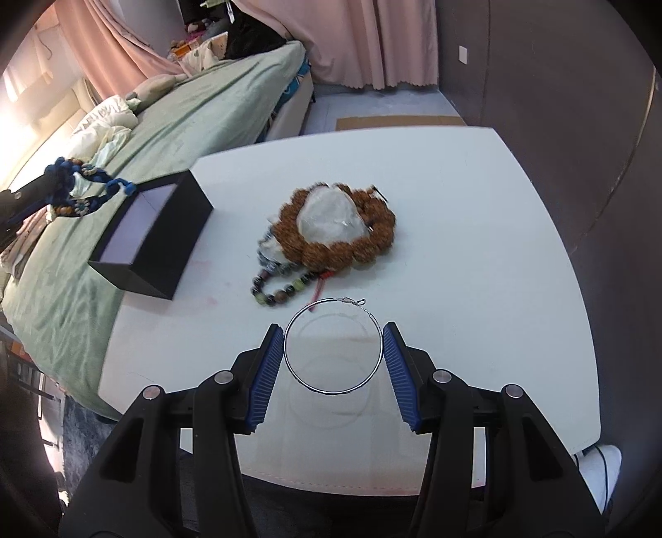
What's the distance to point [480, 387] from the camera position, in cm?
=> 12.2
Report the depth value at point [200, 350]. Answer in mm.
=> 169
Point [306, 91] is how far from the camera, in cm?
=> 110.1
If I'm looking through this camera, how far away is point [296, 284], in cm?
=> 18.0
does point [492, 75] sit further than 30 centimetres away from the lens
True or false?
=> true
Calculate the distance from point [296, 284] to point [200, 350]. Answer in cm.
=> 9.2
